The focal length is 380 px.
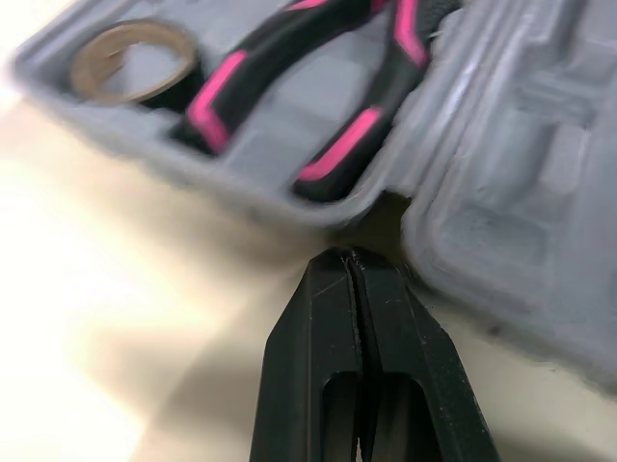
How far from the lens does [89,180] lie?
0.113 meters

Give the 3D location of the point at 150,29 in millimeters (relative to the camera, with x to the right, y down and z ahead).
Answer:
(-56, -71, 133)

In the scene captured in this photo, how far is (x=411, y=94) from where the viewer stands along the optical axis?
111 millimetres

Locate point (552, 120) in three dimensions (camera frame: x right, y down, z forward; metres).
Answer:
(0.071, -0.032, 0.109)

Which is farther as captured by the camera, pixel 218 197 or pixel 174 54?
pixel 174 54

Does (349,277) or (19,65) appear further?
(19,65)

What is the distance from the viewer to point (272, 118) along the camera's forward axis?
112 mm

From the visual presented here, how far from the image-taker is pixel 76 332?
0.312 feet

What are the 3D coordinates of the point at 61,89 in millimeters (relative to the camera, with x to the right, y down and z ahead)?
(-79, -45, 120)

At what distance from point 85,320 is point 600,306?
0.398 feet

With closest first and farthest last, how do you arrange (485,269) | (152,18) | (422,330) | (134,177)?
(422,330)
(485,269)
(134,177)
(152,18)

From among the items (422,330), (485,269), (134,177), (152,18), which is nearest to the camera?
(422,330)

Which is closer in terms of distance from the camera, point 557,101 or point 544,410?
point 544,410

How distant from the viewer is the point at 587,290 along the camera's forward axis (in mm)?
82

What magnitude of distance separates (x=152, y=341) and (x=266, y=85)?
0.082m

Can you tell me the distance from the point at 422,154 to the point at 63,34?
127 mm

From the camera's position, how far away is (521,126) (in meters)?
0.108

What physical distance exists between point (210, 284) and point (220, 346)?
0.016 metres

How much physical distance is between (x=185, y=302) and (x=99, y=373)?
2.6cm

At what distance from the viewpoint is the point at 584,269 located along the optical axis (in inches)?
3.33

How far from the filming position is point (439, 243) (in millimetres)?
87

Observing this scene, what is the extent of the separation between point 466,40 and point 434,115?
0.117ft

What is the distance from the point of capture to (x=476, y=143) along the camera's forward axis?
10.4cm
